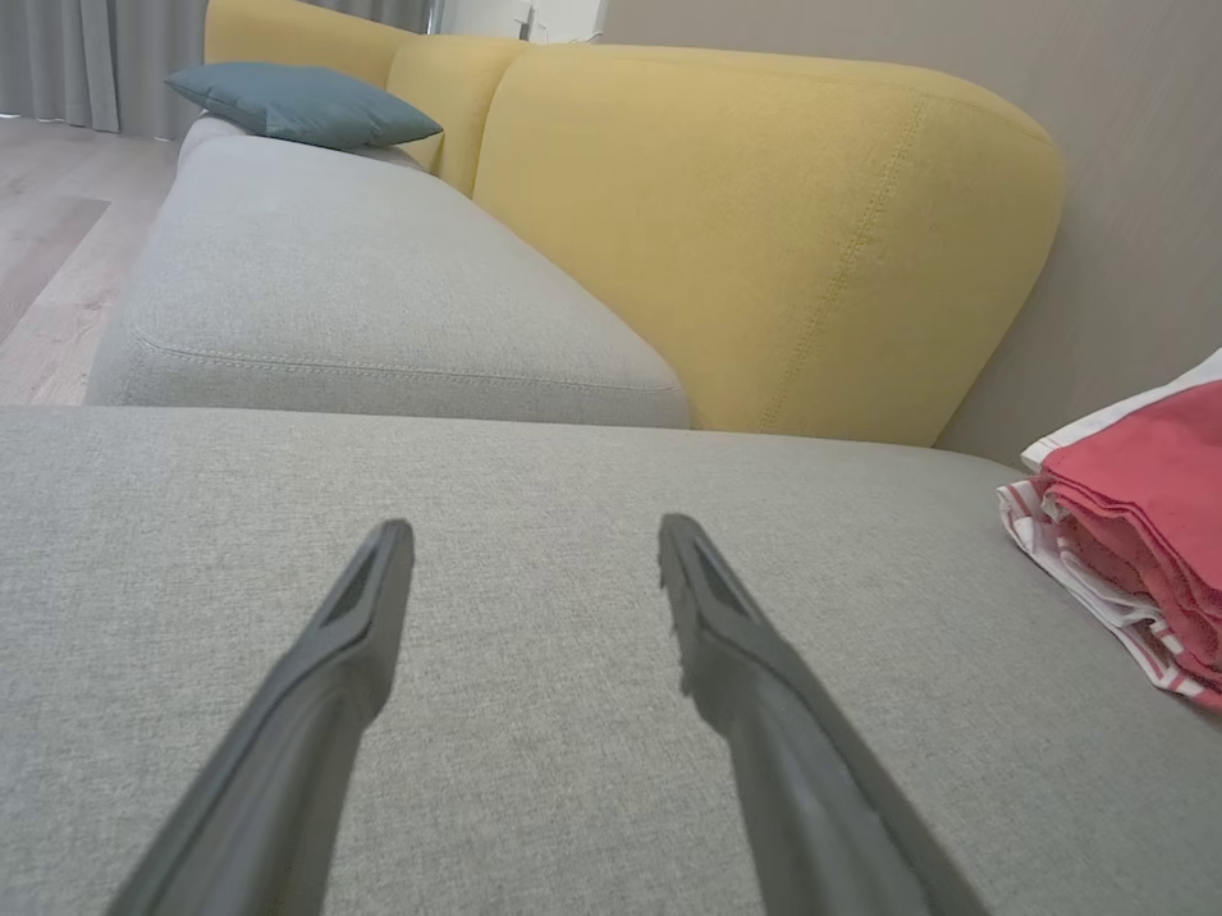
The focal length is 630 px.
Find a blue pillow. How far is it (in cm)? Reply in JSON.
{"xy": [289, 101], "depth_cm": 134.2}
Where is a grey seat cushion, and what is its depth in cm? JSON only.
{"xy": [334, 291], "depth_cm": 56.7}
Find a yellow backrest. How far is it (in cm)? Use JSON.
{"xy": [795, 204], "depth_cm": 60.5}
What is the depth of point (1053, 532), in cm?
37.5
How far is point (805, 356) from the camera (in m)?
0.62
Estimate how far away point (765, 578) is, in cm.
29.2
